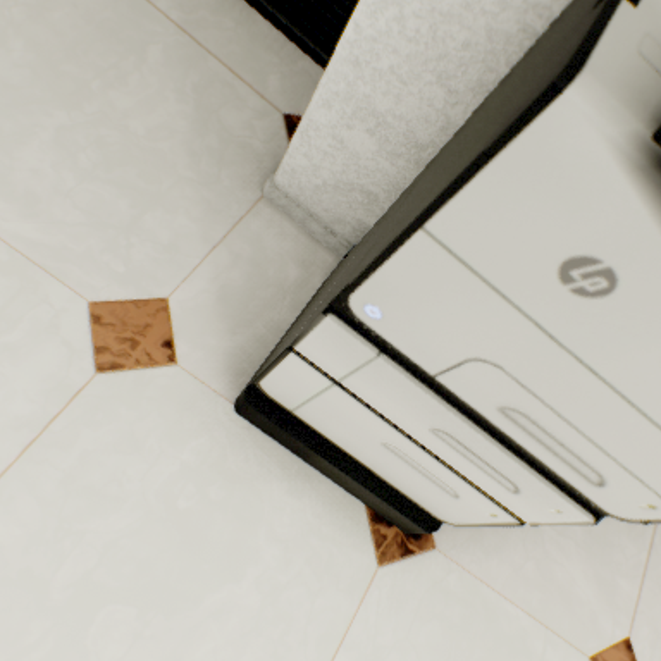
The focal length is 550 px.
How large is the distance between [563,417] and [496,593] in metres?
0.90

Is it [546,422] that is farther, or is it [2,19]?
[2,19]

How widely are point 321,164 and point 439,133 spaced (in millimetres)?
329

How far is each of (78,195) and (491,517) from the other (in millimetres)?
1119

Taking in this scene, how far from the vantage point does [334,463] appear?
118cm

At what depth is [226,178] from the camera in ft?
4.73

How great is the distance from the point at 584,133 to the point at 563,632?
1.42 meters

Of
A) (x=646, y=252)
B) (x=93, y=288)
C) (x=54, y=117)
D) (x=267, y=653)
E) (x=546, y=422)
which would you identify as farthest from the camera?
(x=54, y=117)

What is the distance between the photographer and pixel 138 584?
3.58ft

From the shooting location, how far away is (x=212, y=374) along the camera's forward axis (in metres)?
1.27

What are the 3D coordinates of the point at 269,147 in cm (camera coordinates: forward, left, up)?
(152, 16, 50)

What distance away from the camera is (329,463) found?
1.19 m

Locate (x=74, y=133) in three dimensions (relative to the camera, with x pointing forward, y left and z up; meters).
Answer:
(1.34, 0.58, 0.45)

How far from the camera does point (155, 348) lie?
124cm

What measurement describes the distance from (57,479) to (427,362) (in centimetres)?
79

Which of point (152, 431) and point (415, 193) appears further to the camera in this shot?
point (152, 431)

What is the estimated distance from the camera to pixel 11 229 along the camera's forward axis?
122 centimetres

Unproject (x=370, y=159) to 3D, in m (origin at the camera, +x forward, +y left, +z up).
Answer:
(1.17, -0.09, 0.36)

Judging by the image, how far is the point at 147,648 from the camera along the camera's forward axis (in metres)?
1.06

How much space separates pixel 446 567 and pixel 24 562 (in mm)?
889

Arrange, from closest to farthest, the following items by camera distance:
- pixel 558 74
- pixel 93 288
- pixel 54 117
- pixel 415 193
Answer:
pixel 558 74, pixel 415 193, pixel 93 288, pixel 54 117

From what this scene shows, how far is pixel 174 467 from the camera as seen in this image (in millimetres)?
1181

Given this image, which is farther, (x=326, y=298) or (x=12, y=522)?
(x=12, y=522)
